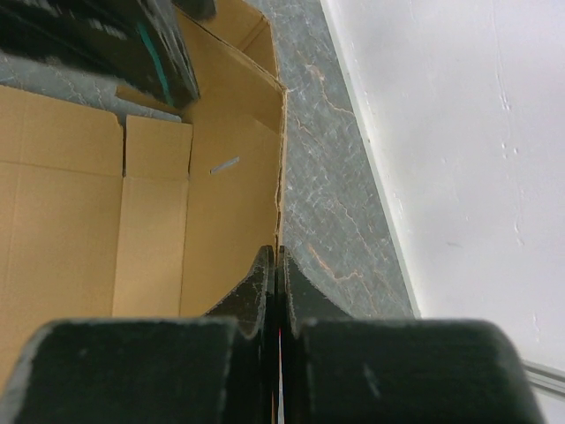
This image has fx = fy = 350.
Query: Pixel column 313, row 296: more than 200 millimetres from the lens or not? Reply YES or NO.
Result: NO
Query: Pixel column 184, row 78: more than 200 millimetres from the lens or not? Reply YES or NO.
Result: NO
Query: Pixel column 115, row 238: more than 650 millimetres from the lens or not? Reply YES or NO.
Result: NO
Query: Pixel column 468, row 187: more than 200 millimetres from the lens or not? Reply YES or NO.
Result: YES
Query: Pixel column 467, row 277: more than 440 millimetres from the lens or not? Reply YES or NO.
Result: YES
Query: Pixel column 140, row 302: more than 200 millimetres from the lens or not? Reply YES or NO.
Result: YES
